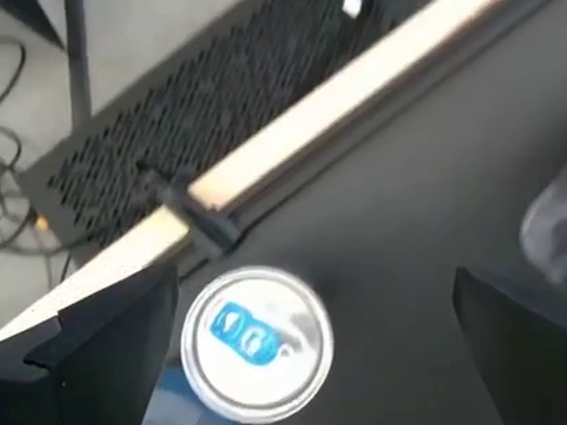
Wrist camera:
Robot, how far forward along the tool axis is the slim can at (253, 339) from your fingertips?
=> 3.1 cm.
The slim can at (253, 339) - up or down from the tool axis in the wrist image?
=> Down.
Sideways adjustment for the slim can at (253, 339)?
=> Left 1.9 cm.
